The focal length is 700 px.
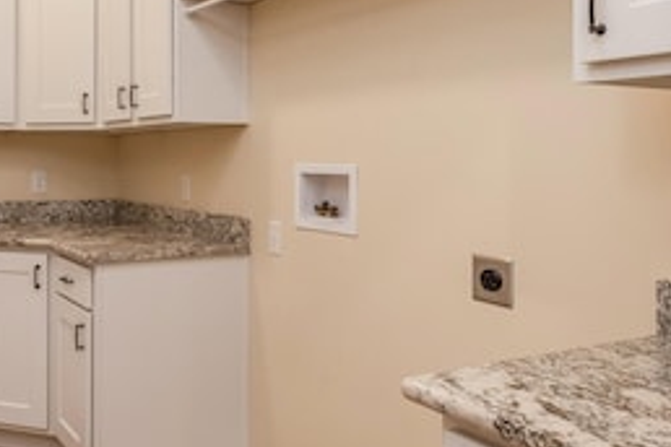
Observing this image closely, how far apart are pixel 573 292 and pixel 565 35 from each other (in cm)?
57

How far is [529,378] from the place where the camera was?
4.02ft

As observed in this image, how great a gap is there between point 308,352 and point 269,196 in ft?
1.88

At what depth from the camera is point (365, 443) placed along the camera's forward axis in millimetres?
2264

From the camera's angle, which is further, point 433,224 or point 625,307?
point 433,224

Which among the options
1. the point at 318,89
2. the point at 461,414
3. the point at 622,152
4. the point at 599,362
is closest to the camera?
the point at 461,414

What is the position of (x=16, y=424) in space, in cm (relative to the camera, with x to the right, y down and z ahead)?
(-135, 85, 282)

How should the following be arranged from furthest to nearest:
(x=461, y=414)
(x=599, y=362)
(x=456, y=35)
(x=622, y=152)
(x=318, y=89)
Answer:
(x=318, y=89) → (x=456, y=35) → (x=622, y=152) → (x=599, y=362) → (x=461, y=414)

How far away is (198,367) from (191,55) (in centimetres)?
118

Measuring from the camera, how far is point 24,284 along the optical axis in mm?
2800

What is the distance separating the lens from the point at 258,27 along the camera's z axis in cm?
263

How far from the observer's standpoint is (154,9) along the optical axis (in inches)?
102

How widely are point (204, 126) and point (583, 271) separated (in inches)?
65.4

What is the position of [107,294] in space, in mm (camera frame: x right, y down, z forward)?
(-822, 255, 2423)

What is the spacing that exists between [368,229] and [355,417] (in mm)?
592

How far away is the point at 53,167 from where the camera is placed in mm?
3535

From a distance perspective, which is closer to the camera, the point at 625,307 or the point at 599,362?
the point at 599,362

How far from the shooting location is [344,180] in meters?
2.30

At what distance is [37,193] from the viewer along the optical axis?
349 cm

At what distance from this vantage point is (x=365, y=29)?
7.11 feet

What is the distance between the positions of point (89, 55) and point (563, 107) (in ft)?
7.01

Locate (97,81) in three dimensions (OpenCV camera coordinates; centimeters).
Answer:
(-108, -64, 300)

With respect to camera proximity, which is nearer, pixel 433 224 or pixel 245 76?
pixel 433 224
